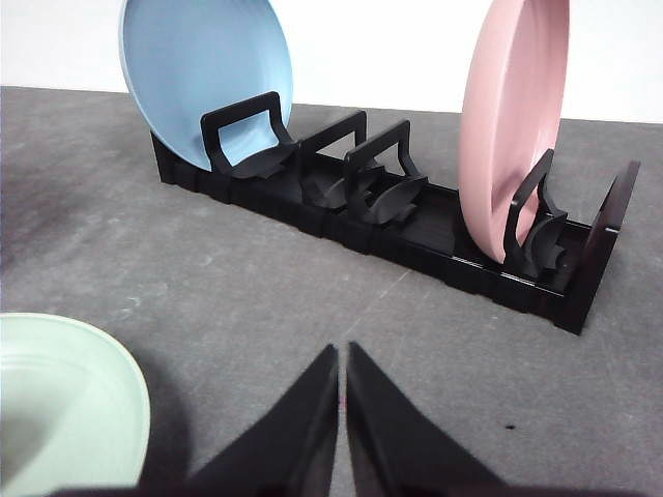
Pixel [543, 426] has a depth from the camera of 25 centimeters.
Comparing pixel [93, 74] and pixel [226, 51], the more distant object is pixel [93, 74].
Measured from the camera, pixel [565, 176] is 51 centimeters away.
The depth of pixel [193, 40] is 44 centimeters.
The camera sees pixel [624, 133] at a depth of 63 centimeters.
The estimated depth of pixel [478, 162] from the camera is 26 centimeters.
